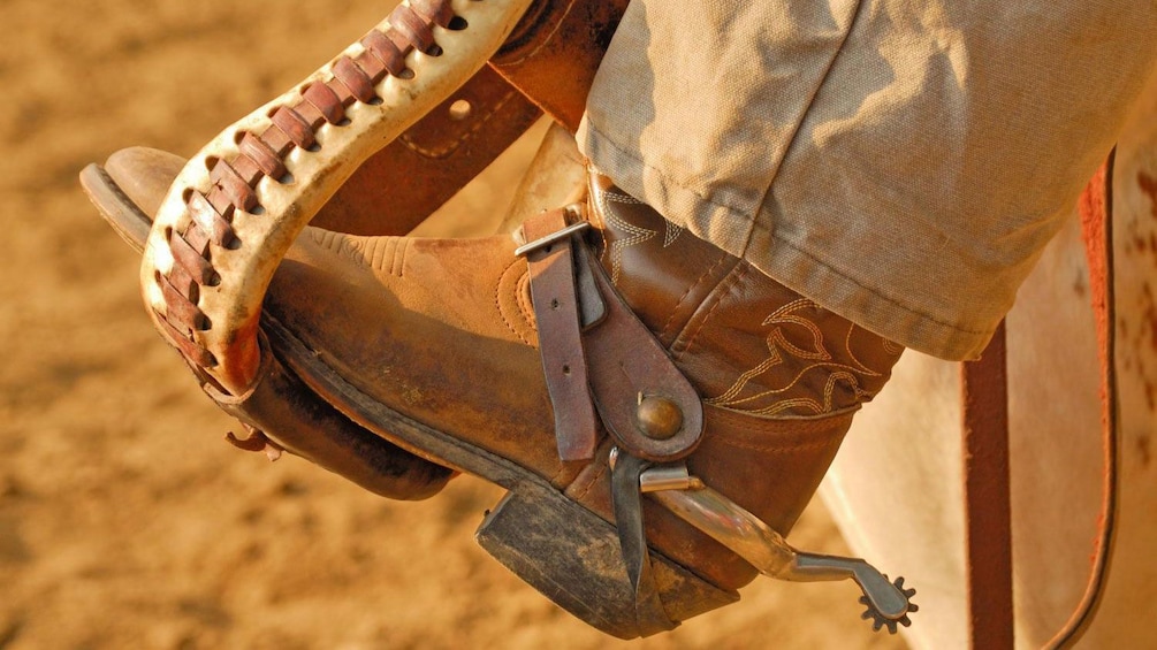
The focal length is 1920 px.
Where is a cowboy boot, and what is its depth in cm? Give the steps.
Position in the image: (555, 374)
Opposite edges: (268, 295), (829, 461)
Apparent span = √((829 − 268)² + (461 − 295)²) = 585 px
Physical span ≈ 23.2 cm
Distance from the camera = focal length × physical span / apparent span = 1920 × 23.2 / 585 = 76.1 cm
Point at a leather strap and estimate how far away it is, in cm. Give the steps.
Position in the image: (1110, 396)
Opposite edges: (1075, 642), (1113, 150)
Apparent span = √((1113 − 1075)² + (642 − 150)²) = 493 px
Physical span ≈ 20.6 cm
Distance from the camera = focal length × physical span / apparent span = 1920 × 20.6 / 493 = 80.2 cm
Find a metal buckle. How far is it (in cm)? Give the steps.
Position in the image: (554, 235)
Opposite edges: (515, 255), (588, 221)
Apparent span = √((588 − 515)² + (255 − 221)²) = 81 px
Physical span ≈ 3.2 cm
Distance from the camera = focal length × physical span / apparent span = 1920 × 3.2 / 81 = 75.9 cm
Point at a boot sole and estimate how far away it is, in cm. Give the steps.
Position in the image: (516, 520)
Opposite edges: (81, 183), (687, 618)
Apparent span = √((687 − 81)² + (618 − 183)²) = 746 px
Physical span ≈ 29.6 cm
Distance from the camera = focal length × physical span / apparent span = 1920 × 29.6 / 746 = 76.2 cm
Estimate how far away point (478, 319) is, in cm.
77.5
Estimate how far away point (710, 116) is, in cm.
68.9
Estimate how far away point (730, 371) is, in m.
0.76
